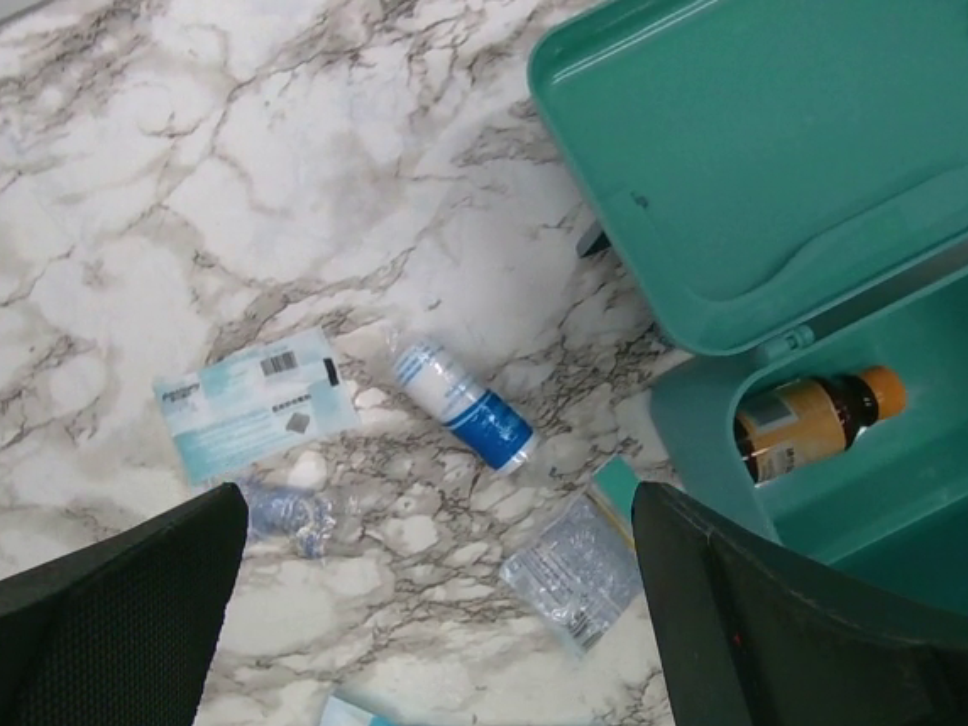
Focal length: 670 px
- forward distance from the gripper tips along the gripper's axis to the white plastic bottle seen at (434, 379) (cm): 15
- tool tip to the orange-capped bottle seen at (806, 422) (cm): 25
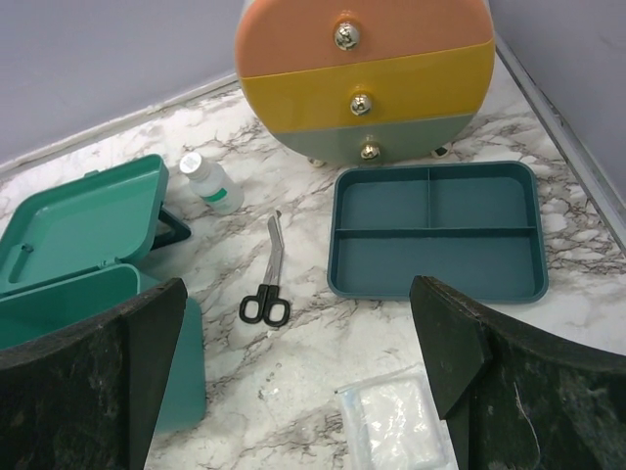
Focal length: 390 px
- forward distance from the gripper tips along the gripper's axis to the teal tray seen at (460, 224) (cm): 20
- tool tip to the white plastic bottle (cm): 34
